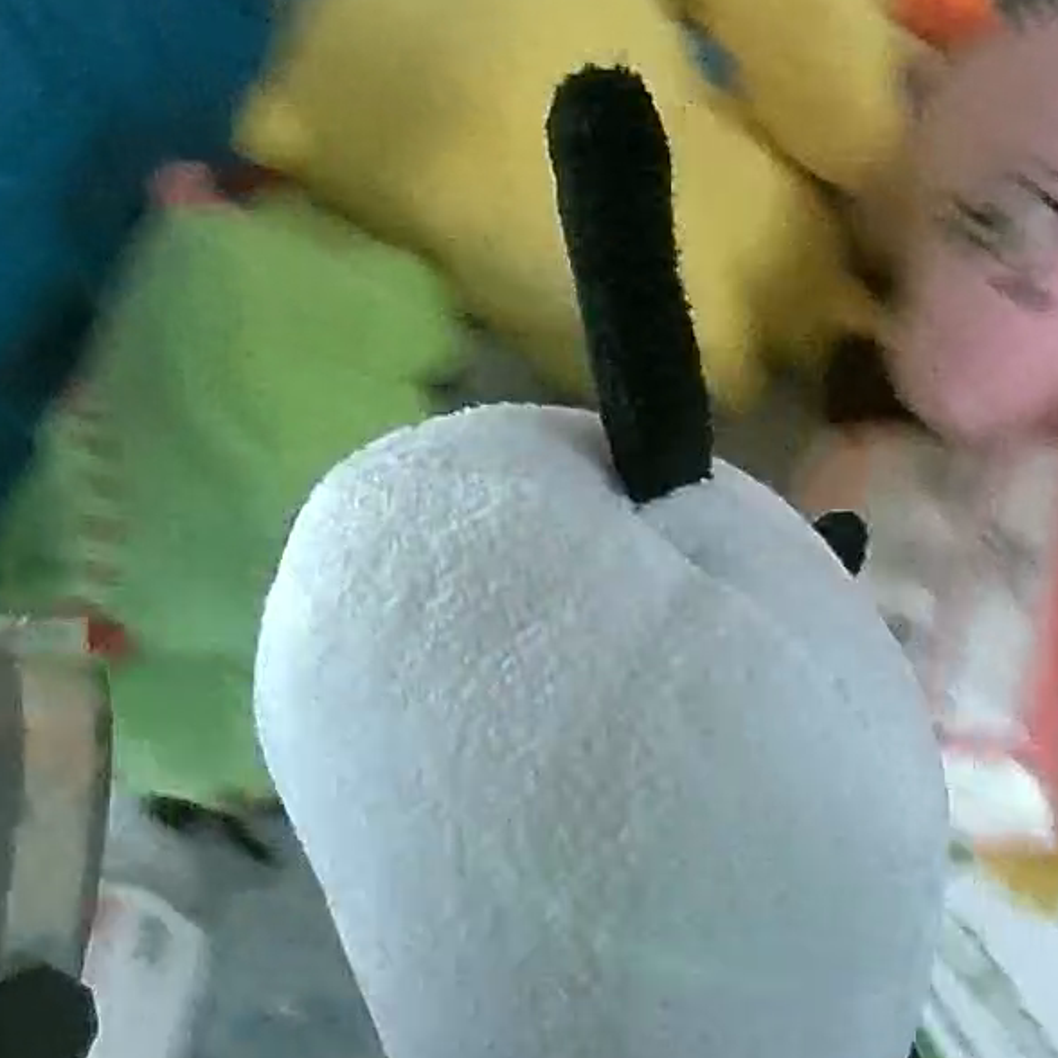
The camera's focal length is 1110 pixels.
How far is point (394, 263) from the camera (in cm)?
29.9
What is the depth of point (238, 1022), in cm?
27.1
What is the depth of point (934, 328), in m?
0.304
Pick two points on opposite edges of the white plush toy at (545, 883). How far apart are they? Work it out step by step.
Actual span ≈ 5.1 cm
Endpoints: (325, 901), (946, 851)
Apparent span = √((946 − 325)² + (901 − 851)²) = 623 px
